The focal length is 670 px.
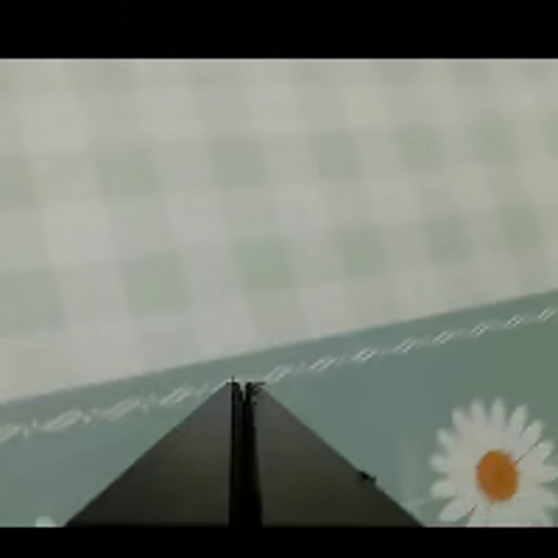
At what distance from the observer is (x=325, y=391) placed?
18.25 inches

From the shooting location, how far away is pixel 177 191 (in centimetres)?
44.9

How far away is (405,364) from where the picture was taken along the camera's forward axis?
496 millimetres

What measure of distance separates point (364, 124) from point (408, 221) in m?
0.083

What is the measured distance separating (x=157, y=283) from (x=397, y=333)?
0.603 ft

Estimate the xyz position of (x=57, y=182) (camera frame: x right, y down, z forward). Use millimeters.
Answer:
(-138, -60, 416)

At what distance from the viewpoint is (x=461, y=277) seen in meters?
0.537

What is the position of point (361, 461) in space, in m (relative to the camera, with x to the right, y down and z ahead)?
(0.057, 0.127, 0.463)

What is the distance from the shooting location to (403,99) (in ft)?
1.800

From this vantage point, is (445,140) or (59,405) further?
(445,140)

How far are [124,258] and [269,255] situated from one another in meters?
0.102

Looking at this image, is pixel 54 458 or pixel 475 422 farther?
pixel 475 422

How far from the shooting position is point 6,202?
1.315 ft

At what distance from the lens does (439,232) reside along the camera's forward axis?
537mm

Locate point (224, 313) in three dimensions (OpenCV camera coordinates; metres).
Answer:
(-0.036, 0.023, 0.445)

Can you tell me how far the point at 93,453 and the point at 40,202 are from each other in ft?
0.514

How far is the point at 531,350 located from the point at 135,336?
1.060ft

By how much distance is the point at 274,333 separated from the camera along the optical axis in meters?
0.457

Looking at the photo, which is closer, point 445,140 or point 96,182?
point 96,182

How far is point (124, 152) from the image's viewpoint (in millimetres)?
439
